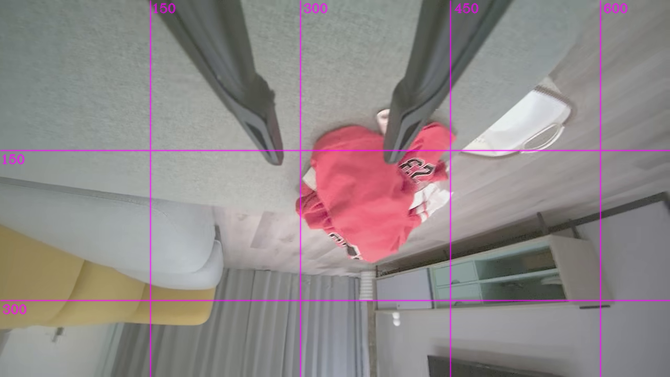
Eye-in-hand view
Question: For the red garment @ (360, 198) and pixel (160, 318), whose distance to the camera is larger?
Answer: Pixel (160, 318)

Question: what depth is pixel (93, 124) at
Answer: 25 cm

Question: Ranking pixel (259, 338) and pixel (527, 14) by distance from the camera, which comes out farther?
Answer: Pixel (259, 338)

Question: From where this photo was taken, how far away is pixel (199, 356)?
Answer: 294 cm

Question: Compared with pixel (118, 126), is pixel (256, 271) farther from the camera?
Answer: Yep

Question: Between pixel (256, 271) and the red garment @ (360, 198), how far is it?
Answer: 368 cm

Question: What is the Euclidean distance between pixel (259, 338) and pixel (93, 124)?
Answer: 372 cm

